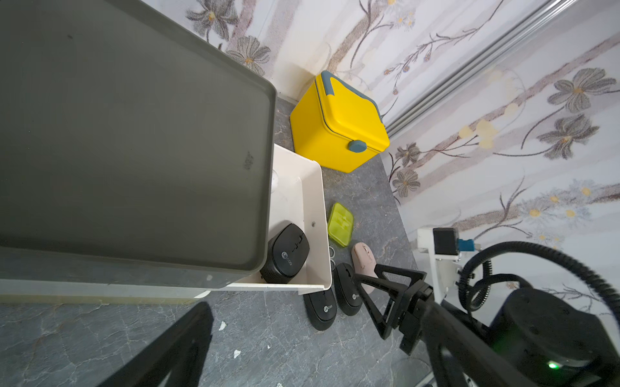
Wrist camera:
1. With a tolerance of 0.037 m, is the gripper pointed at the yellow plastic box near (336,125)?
no
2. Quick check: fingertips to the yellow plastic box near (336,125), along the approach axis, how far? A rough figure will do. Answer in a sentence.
That'd be 0.41 m.
